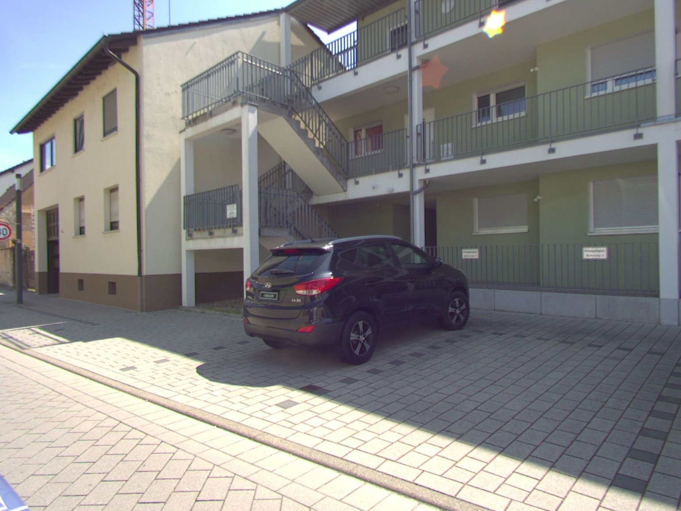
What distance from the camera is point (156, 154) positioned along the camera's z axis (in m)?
11.9

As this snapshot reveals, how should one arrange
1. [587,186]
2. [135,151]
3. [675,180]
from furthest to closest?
[135,151] > [587,186] > [675,180]

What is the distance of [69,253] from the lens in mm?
16196

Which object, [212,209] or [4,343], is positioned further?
[212,209]

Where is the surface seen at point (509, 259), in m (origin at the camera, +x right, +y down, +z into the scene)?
(4.51, 0.09, 11.92)

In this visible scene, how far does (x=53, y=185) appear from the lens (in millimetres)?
17576

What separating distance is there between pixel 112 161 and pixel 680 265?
556 inches

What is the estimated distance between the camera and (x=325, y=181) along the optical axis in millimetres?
12897

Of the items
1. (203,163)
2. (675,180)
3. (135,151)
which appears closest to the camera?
(675,180)

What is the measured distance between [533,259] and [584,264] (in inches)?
58.0

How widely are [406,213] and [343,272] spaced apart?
9.71 metres

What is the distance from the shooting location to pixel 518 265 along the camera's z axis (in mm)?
11753

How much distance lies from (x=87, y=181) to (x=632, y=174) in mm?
15651

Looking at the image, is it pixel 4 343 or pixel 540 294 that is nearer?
pixel 4 343

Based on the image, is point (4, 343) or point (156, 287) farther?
point (156, 287)

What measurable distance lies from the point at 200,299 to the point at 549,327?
9282 millimetres

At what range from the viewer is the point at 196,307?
1143cm

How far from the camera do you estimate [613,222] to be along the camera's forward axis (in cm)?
977

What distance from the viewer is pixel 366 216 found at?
15276 millimetres

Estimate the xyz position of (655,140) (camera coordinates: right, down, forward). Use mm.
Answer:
(5663, -2009, 8015)

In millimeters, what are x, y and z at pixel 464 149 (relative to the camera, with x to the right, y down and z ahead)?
(3522, -2948, 12619)

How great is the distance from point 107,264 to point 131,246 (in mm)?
1989

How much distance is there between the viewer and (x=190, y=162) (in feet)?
39.5
